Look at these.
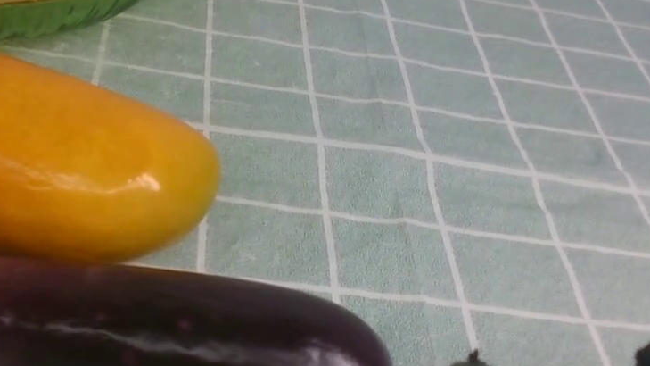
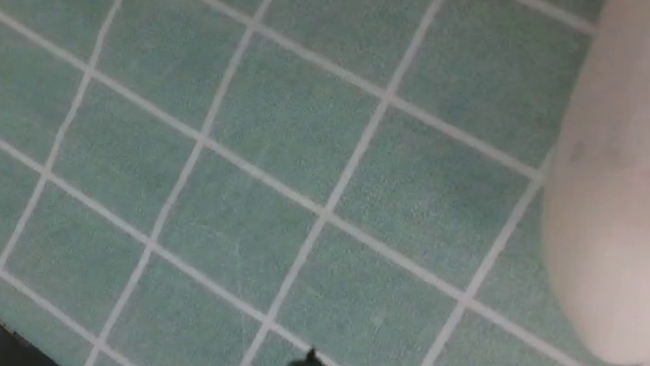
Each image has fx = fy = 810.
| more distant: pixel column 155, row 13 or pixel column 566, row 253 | pixel column 155, row 13 |
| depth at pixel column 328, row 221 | 248 mm |
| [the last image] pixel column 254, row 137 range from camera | 255 mm |
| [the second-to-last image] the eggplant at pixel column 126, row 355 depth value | 193 mm |
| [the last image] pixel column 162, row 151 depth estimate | 265 mm |
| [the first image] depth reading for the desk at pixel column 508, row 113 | 392 mm |
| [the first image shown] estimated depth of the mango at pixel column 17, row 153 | 221 mm |
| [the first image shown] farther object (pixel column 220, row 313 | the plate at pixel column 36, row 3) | the plate at pixel column 36, row 3 |
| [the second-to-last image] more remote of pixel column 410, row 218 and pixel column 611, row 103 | pixel column 611, row 103 |
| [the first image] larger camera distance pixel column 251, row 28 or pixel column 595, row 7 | pixel column 595, row 7 |
